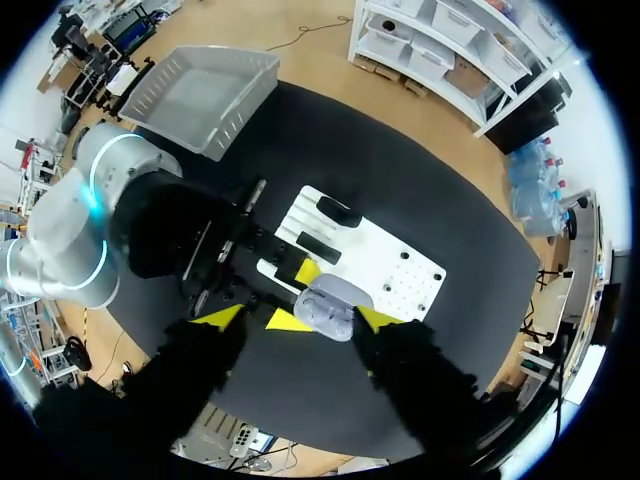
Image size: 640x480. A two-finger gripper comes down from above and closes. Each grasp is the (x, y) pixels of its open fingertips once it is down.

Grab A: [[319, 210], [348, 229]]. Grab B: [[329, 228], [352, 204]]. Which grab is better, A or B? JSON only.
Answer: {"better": "B", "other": "too_narrow"}

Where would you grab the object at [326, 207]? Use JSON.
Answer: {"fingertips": [[329, 227], [345, 201]]}

